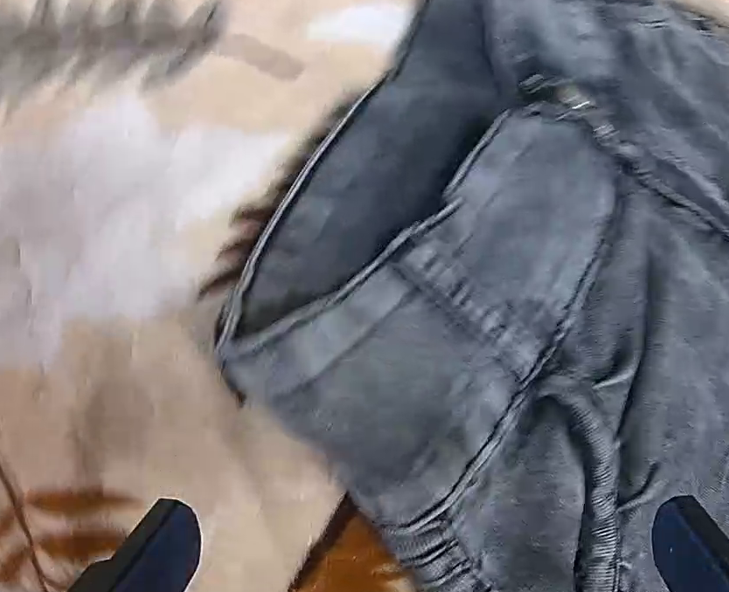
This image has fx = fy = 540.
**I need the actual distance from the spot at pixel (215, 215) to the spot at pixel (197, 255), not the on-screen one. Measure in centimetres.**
1.7 centimetres

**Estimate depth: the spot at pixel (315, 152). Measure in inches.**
7.6 inches

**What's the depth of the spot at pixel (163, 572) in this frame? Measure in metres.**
0.087 metres

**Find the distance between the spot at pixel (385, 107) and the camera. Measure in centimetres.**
20.4 centimetres

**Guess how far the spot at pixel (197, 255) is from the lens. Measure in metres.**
0.188 metres

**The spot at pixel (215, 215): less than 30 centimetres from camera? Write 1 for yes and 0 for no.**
1

